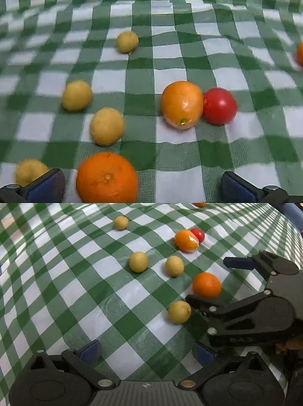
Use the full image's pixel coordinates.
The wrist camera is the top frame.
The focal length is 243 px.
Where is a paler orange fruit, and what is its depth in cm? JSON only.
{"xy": [182, 104], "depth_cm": 18.1}
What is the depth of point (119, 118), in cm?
17.6
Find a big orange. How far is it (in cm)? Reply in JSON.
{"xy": [106, 184], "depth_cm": 12.7}
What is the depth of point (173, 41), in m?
0.28
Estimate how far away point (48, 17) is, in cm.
35.1
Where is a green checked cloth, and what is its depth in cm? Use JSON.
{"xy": [178, 150], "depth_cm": 17.3}
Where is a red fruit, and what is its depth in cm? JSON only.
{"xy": [219, 105], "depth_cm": 18.4}
